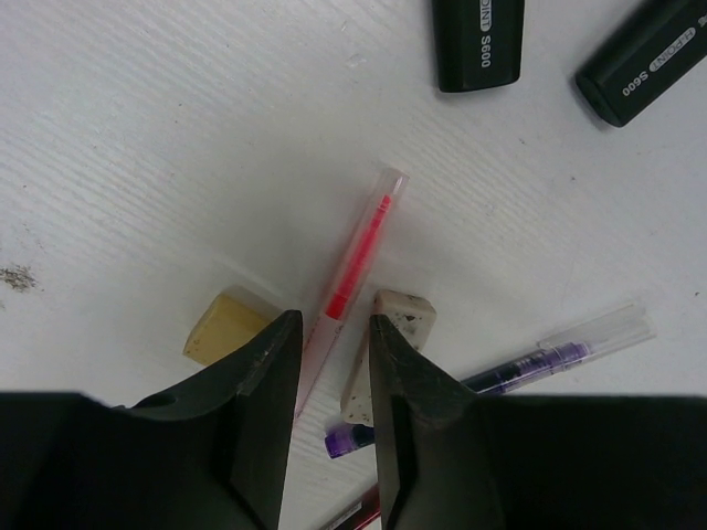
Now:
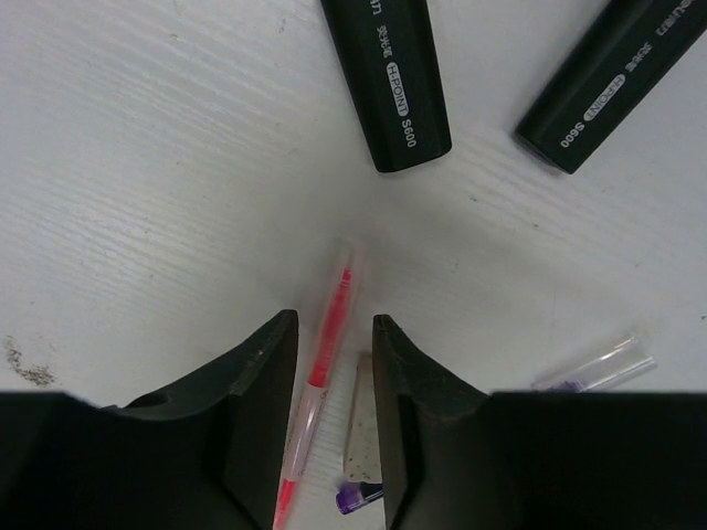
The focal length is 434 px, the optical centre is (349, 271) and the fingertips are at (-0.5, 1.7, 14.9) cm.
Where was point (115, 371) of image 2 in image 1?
[110, 281]
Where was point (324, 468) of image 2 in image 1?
[318, 414]
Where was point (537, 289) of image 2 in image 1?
[561, 245]
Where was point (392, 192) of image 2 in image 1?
[446, 120]
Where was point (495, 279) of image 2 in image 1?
[524, 228]
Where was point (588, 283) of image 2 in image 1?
[607, 245]
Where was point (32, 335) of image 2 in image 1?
[17, 225]
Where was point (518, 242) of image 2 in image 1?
[553, 193]
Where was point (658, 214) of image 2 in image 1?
[682, 185]
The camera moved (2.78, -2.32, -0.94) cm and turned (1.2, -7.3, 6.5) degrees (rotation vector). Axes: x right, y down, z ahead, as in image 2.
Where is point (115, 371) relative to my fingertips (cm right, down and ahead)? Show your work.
Match in image 1: (110, 281)
Lens distortion: small
Corrected for the turn = (110, 281) rotated by (-1.2, 7.3, -6.5) degrees = (180, 312)
Shift in x = 180 - 115 = 65 px
Pixels from centre = 180 - 349 = -169 px
Depth = (focal length * move right - pixels from centre * move ahead) / shift = (434 * 2.78 - (-169) * (-0.94)) / 65 = (1206.52 - 158.86) / 65 = 1047.66 / 65 = 16.1 cm
Right of the camera = (x - centre x) * depth / focal length = (115 - 349) * 16.1 / 434 = -8.7 cm
Down from the camera = (y - centre y) * depth / focal length = (371 - 271) * 16.1 / 434 = 3.7 cm
Offset = (right, down, depth) - fingertips = (-8.7, 3.7, 16.1) - (-0.5, 1.7, 14.9) = (-8.2, 2.0, 1.2) cm
Is that point where the fingertips would close? no
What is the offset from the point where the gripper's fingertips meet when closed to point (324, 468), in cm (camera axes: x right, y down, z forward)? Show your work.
Match in image 1: (318, 414)
Lens distortion: small
Corrected for the turn = (318, 414) rotated by (-1.2, 7.3, -6.5) degrees = (390, 424)
Shift in x = 390 - 324 = 66 px
Pixels from centre = 390 - 349 = 41 px
Depth = (focal length * move right - pixels from centre * move ahead) / shift = (434 * 2.78 - 41 * (-0.94)) / 66 = (1206.52 - (-38.54)) / 66 = 1245.06 / 66 = 18.9 cm
Right of the camera = (x - centre x) * depth / focal length = (324 - 349) * 18.9 / 434 = -1.1 cm
Down from the camera = (y - centre y) * depth / focal length = (468 - 271) * 18.9 / 434 = 8.6 cm
Offset = (right, down, depth) - fingertips = (-1.1, 8.6, 18.9) - (-0.5, 1.7, 14.9) = (-0.6, 6.9, 4.0) cm
Is that point where the fingertips would close? no
